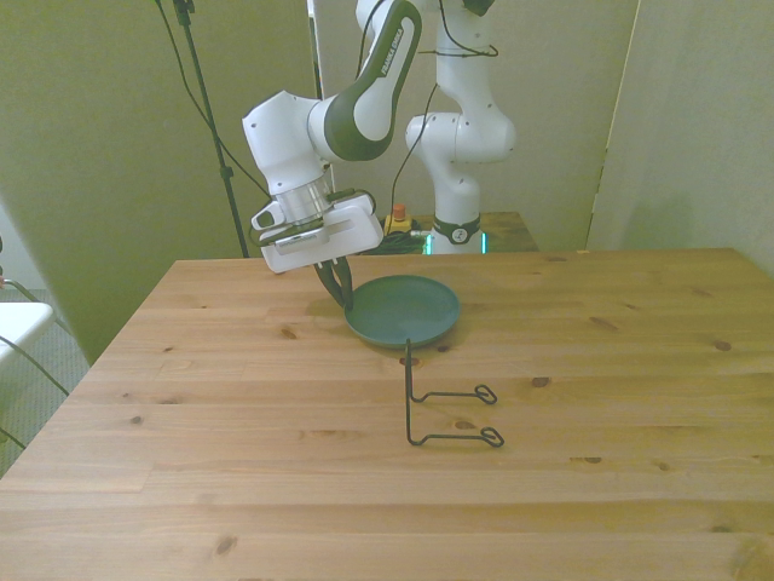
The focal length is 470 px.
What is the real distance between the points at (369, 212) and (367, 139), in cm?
11.6
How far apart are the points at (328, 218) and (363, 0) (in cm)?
34.1
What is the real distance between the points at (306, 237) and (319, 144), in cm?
14.5
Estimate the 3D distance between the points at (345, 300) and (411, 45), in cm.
40.3
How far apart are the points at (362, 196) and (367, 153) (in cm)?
7.3
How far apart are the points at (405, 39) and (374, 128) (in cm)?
15.5
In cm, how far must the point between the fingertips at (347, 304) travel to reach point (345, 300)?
1.7
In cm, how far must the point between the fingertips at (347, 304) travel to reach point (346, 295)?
2.5
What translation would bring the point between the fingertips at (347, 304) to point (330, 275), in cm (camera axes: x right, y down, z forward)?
-2.5, -4.9, -3.1
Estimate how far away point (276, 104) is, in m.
0.655
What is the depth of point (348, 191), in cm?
71.0
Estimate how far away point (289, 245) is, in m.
0.760
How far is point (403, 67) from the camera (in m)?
0.679
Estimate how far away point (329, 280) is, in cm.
78.3
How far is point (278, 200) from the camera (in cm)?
70.2
